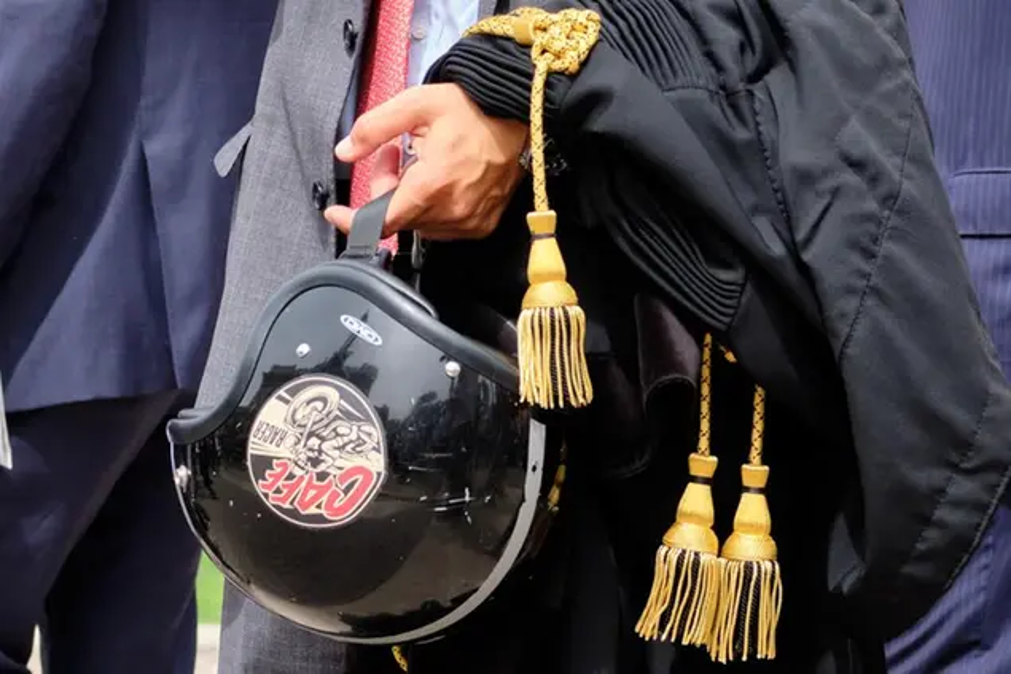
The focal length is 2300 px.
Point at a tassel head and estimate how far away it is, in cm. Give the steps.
Position in the image: (551, 327)
Opposite edges: (542, 212), (558, 407)
Size in pixels = √((558 - 542)² + (407 - 212)²) = 196 px
Physical size ≈ 13.1 cm
Distance from the camera = focal length × physical size / size in pixels = 2300 × 13.1 / 196 = 153.7 cm
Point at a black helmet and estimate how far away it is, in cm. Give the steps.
Position in the image: (370, 458)
Opposite edges: (363, 209), (376, 642)
Size in pixels = √((376 - 363)² + (642 - 209)²) = 433 px
Physical size ≈ 29.5 cm
Distance from the camera = focal length × physical size / size in pixels = 2300 × 29.5 / 433 = 156.7 cm
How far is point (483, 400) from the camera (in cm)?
156.2
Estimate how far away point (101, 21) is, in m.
2.020
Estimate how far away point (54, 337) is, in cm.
207.0
